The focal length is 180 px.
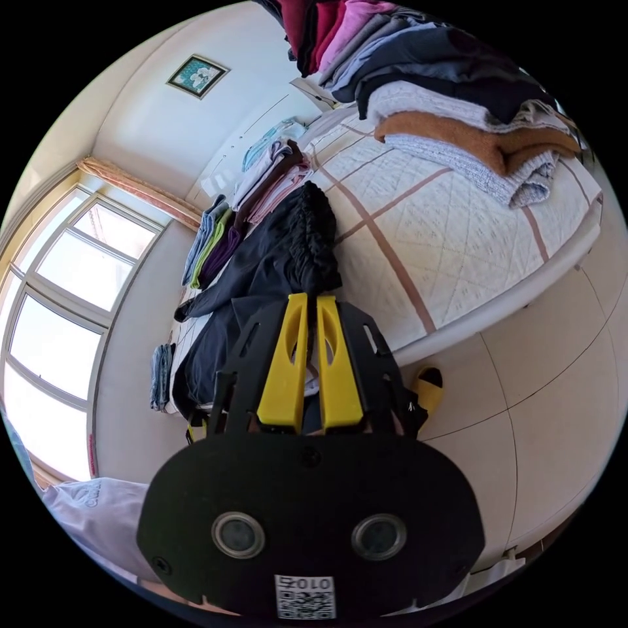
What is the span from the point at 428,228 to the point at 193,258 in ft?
2.544

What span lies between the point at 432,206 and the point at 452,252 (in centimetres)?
6.6

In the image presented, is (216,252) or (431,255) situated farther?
(216,252)

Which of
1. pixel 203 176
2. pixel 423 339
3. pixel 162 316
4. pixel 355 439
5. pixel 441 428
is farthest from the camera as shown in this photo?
pixel 203 176

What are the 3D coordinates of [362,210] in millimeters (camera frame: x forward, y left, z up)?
(243, -74, 163)

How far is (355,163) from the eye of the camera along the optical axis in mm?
320

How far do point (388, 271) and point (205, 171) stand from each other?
2.389 metres

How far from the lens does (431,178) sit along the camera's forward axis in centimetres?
17.2

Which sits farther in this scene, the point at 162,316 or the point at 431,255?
the point at 162,316

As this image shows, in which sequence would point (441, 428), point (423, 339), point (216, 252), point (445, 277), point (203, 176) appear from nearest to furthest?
point (445, 277)
point (423, 339)
point (441, 428)
point (216, 252)
point (203, 176)

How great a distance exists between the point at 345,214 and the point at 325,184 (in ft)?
0.590

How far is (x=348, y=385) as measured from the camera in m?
0.070

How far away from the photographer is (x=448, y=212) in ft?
0.496

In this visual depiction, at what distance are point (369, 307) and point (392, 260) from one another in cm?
6.2

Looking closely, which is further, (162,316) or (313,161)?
(162,316)

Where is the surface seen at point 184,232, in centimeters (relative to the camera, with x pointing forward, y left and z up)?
(161.3, 143.8, 96.7)

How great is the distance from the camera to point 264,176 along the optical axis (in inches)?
16.80

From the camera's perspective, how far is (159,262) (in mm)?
1303

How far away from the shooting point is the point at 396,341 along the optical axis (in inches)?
8.13

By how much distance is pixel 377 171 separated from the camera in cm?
25.8

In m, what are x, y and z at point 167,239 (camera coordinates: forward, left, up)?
(1.439, 1.506, 0.831)

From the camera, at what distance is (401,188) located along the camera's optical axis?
0.204 m

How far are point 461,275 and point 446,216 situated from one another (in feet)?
0.226
